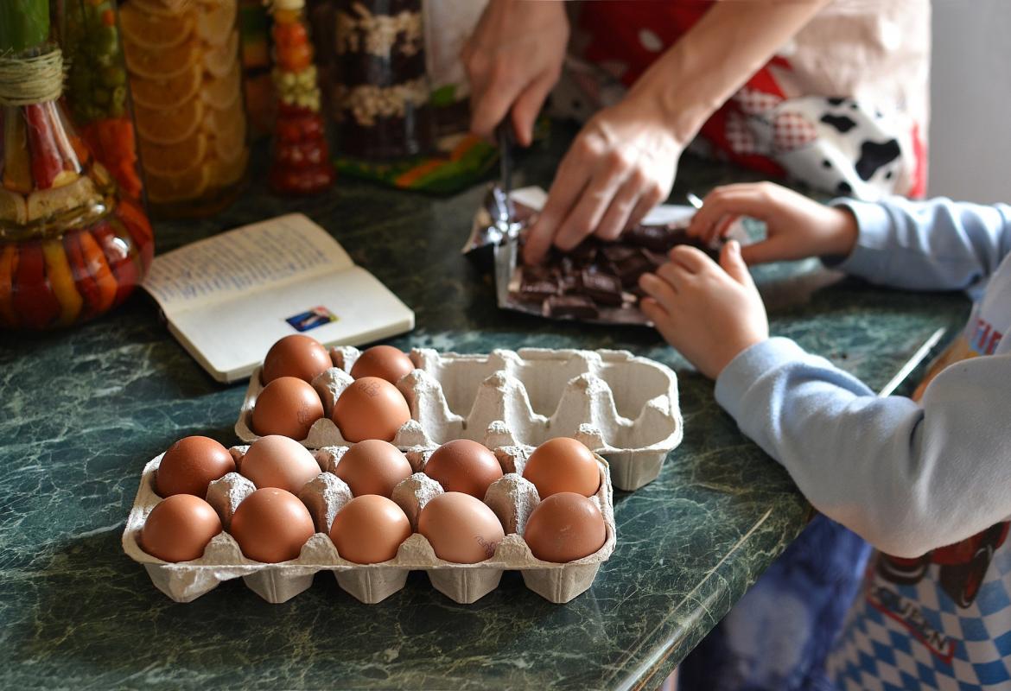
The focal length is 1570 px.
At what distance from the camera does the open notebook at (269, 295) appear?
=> 101.7 centimeters
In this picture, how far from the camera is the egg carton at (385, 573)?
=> 77.2 centimeters
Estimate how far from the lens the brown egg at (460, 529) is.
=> 76.3 centimeters
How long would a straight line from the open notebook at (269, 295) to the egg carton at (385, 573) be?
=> 29.9 centimeters
